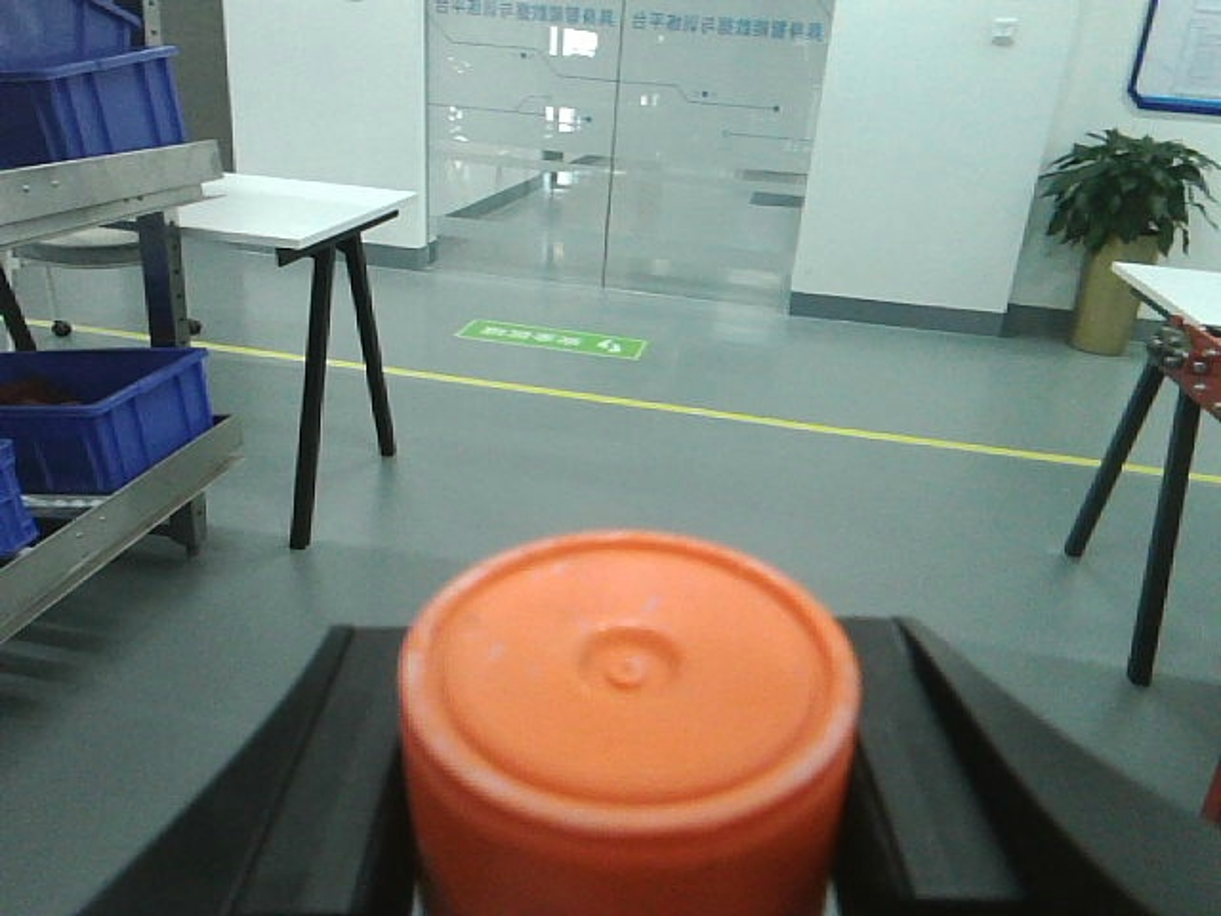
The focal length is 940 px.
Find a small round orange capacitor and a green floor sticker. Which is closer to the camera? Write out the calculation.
Small round orange capacitor: at (628, 676), depth: about 8.3 cm
Green floor sticker: at (550, 342), depth: about 380.2 cm
Compare the depths: 8.3 < 380.2
Closer: small round orange capacitor
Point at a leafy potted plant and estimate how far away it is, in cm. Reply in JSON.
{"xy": [1126, 212], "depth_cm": 396.2}
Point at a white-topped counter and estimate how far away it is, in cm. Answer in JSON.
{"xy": [308, 208], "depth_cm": 218.4}
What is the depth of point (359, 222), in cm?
213.9
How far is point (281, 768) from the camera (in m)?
0.082
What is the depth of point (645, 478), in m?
2.662
